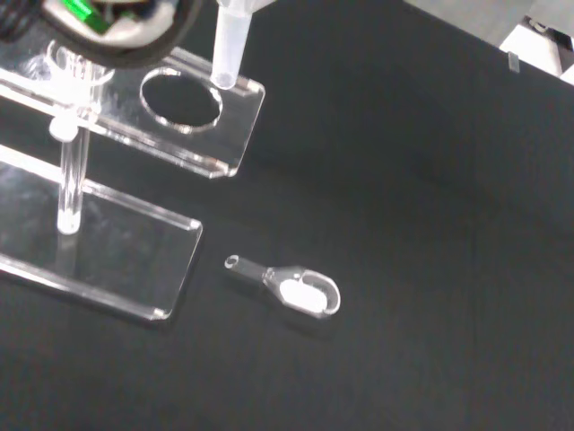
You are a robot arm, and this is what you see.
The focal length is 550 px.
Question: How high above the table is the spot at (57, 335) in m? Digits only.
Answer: 0.000

